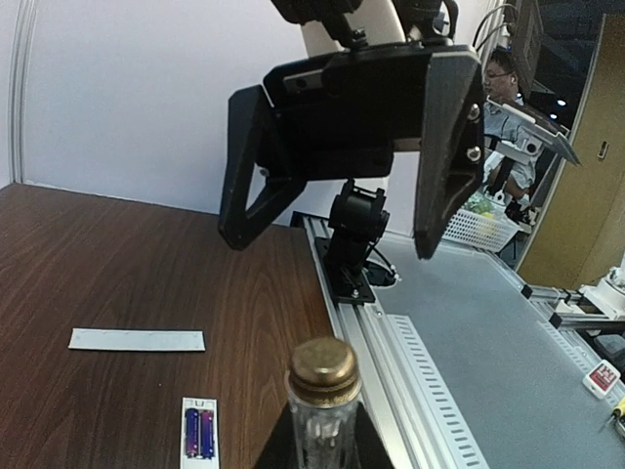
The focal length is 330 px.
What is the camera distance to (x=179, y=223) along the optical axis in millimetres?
569

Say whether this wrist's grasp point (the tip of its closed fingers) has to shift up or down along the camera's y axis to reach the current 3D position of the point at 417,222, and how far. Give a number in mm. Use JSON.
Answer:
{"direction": "up", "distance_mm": 59}

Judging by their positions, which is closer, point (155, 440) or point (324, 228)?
point (155, 440)

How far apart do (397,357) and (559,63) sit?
187.68 inches

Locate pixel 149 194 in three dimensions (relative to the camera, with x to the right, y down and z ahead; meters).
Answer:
(-0.375, -0.108, 0.652)

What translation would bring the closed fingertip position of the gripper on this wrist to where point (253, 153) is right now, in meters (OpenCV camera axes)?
(-0.031, -0.093, 0.046)

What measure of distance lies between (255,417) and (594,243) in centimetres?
271.1

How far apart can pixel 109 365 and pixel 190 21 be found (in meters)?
0.615

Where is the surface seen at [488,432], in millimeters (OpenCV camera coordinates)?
(192, 215, 302)

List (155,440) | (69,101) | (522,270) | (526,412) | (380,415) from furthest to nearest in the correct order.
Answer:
(522,270) > (69,101) > (526,412) > (380,415) > (155,440)

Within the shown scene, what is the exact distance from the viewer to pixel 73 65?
0.497 meters

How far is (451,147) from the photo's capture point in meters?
0.101

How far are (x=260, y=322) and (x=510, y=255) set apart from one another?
3759 millimetres

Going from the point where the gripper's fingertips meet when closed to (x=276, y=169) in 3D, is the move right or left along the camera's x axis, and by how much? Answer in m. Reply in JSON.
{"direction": "left", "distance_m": 0.024}

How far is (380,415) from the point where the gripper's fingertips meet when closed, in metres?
0.256

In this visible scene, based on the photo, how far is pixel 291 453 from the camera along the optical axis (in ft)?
0.209

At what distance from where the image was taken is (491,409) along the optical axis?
335 mm

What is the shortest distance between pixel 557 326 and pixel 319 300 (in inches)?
20.30

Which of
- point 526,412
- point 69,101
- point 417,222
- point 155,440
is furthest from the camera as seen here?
point 69,101

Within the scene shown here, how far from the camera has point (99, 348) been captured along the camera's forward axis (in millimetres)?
275

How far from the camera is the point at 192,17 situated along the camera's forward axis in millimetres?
511

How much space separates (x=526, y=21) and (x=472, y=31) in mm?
160

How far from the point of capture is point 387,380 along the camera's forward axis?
1.168ft

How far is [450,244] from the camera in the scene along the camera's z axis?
838 millimetres

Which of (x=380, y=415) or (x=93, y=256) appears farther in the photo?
(x=93, y=256)

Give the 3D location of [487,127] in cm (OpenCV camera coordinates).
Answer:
(39.3, -27.5, 67.5)
